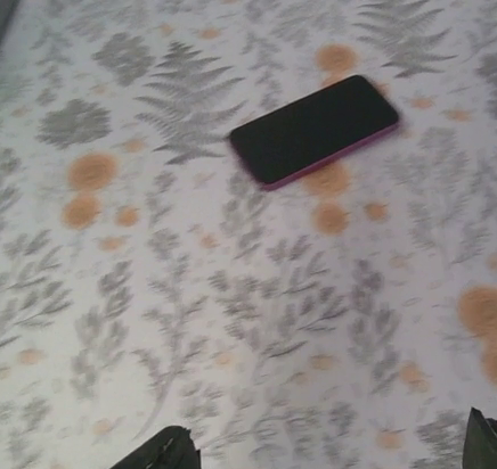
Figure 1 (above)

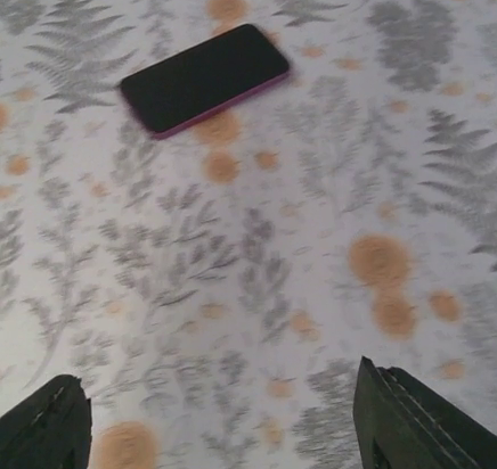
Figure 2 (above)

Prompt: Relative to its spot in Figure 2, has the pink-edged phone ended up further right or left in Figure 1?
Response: right

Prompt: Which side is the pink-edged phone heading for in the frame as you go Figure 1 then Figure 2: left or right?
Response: left

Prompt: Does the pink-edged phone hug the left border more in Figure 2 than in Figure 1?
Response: yes

